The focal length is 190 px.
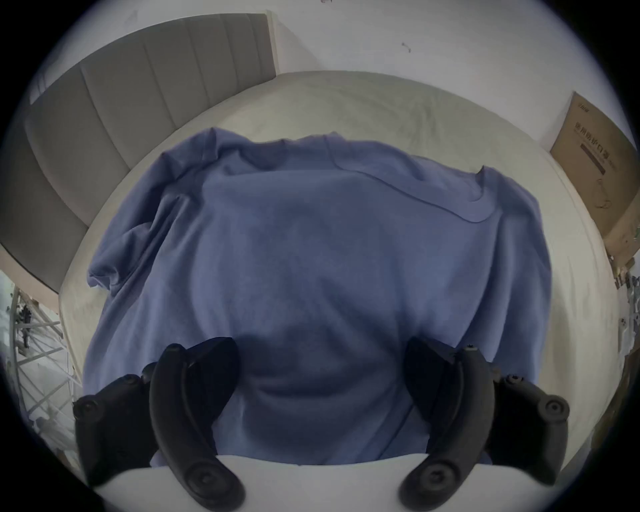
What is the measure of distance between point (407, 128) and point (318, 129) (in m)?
0.108

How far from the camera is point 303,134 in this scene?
17.6cm

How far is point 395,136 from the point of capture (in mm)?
168

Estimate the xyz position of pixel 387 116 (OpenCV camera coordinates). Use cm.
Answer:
(8.8, -18.3, 19.4)

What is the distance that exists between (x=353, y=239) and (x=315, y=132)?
144mm

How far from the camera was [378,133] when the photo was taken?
171mm

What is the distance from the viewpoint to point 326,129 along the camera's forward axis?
0.178 m

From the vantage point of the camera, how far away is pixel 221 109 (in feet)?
0.891

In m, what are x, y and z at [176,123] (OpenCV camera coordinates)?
(-0.364, -0.339, 0.306)

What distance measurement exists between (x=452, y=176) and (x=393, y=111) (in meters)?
0.155

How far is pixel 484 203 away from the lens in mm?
118

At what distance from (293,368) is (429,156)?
210 mm

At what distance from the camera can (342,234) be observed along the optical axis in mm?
109

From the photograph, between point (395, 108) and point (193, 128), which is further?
point (193, 128)

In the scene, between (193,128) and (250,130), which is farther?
(193,128)

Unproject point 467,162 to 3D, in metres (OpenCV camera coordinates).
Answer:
(0.162, -0.104, 0.150)

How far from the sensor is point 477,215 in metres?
0.113

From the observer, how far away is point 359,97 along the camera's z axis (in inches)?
9.35

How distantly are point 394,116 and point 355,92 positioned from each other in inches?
4.81

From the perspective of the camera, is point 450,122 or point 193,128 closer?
point 450,122

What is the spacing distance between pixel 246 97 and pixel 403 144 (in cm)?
35.9
